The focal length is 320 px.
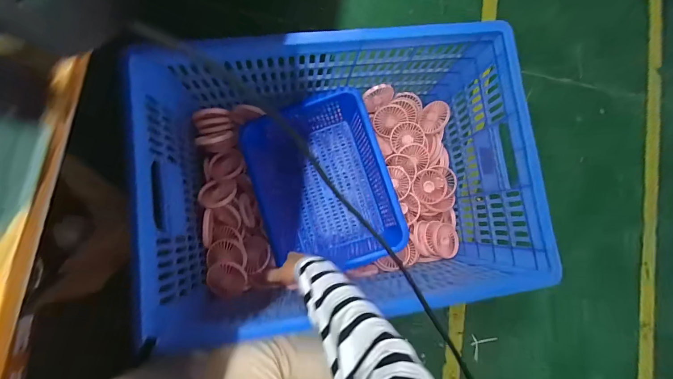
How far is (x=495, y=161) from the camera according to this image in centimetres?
63.1

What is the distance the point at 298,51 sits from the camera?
0.557 metres

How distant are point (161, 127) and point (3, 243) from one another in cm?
47.6

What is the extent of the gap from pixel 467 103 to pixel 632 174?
63.7 cm

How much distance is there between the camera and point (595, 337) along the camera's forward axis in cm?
103.0

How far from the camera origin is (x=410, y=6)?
1004 millimetres

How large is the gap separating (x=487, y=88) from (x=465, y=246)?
375mm

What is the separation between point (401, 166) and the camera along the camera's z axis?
79.9cm

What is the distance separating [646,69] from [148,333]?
56.10 inches

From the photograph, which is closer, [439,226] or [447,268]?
[447,268]

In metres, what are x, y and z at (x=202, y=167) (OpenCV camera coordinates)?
(-0.324, -0.052, 0.772)

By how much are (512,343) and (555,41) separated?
1013mm

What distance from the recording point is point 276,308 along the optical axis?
1.951 feet

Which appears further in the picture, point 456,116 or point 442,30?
point 456,116

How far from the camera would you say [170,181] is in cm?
58.2

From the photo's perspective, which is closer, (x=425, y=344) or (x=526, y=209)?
(x=526, y=209)

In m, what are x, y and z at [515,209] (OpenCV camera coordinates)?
(0.335, 0.037, 0.600)

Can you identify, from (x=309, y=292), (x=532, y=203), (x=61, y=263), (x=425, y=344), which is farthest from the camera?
(x=425, y=344)

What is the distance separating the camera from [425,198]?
31.92 inches

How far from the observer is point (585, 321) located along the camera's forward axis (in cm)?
107.1

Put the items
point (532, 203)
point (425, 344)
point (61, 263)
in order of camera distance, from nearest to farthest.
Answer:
1. point (532, 203)
2. point (61, 263)
3. point (425, 344)

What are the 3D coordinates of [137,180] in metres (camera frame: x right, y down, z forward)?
(-0.298, -0.014, 0.479)

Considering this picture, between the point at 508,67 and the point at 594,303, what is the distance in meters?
0.931
